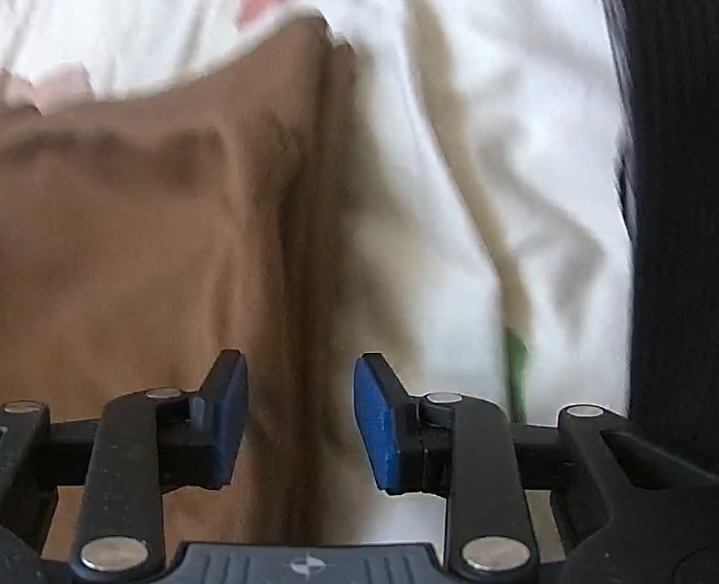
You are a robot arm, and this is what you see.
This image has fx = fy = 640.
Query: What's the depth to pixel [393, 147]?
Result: 0.220 metres.
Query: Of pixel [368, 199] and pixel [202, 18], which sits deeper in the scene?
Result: Pixel [202, 18].
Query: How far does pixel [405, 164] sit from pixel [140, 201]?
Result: 0.104 metres.
